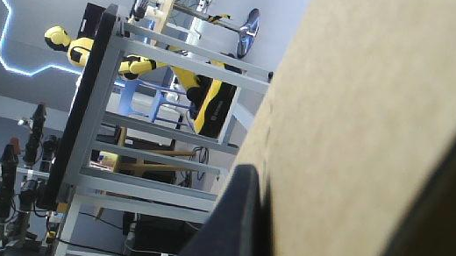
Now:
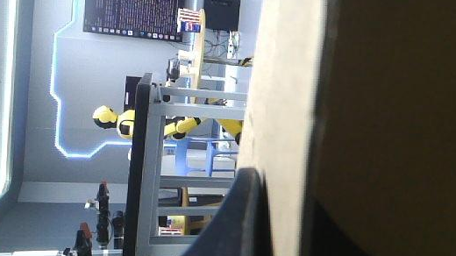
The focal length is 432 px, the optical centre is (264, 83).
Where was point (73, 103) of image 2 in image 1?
[25, 15]
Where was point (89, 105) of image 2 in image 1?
[41, 22]
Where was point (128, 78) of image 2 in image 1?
[89, 5]
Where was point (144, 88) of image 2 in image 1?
[109, 18]
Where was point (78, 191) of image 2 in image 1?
[12, 107]
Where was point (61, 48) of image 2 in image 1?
out of view
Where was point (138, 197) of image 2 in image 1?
[77, 126]
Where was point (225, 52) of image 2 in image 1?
[196, 4]
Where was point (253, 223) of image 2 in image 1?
on the gripper
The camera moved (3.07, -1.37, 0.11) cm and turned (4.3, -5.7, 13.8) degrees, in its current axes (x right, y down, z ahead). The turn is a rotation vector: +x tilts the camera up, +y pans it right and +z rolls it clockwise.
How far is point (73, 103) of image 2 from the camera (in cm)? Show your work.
Same point in image 1: (25, 15)
Lens distortion: small
Without the rotation = (25, 15) rotated by (-4.3, 5.7, -13.8) degrees = (74, 101)
Parallax in y = 101 - 103 = -2 px, too small to triangulate
Depth by eye: about 587.7 cm
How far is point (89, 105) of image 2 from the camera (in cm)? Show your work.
Same point in image 1: (41, 22)
Lens distortion: small
Without the rotation = (41, 22) rotated by (-4.3, 5.7, -13.8) degrees = (89, 104)
Parallax in y = 104 - 105 = -1 px, too small to triangulate
Depth by eye: about 592.4 cm
